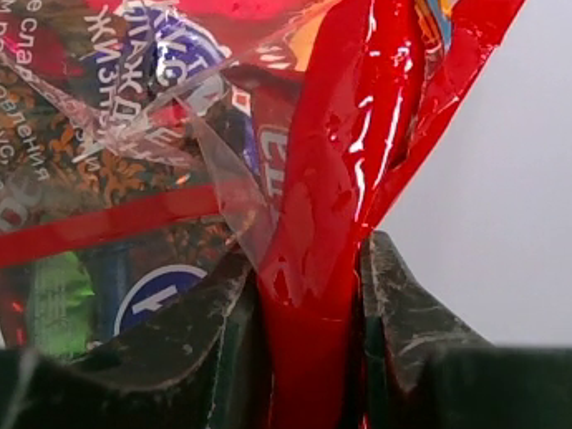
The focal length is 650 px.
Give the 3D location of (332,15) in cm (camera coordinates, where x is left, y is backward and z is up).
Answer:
(-0.9, -12.2, 3.8)

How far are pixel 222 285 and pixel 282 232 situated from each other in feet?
0.044

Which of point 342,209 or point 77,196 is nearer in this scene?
point 342,209

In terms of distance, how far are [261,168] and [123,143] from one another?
0.042 metres

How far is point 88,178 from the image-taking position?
0.490 ft

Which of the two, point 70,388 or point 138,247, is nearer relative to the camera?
point 70,388

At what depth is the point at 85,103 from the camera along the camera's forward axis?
150 mm

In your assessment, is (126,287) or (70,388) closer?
(70,388)

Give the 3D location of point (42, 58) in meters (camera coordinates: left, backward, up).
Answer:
(0.056, -0.154, 0.037)

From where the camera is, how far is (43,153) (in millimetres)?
153

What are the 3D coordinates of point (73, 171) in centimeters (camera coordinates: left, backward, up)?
(4.7, -15.0, 1.0)

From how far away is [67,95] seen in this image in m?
0.151

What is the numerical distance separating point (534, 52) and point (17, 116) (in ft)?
2.289

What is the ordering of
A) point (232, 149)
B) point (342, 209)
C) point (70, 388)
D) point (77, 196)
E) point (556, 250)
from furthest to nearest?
1. point (556, 250)
2. point (77, 196)
3. point (232, 149)
4. point (342, 209)
5. point (70, 388)

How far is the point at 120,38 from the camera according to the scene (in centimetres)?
15.0

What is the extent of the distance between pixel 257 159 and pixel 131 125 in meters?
0.039

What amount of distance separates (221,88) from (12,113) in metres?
0.054

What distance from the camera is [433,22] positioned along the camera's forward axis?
120 mm

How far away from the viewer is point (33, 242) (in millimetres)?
151

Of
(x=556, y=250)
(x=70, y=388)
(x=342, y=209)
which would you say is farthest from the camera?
(x=556, y=250)

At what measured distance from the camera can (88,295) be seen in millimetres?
145

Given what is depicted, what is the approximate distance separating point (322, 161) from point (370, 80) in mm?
17

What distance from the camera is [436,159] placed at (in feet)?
2.617
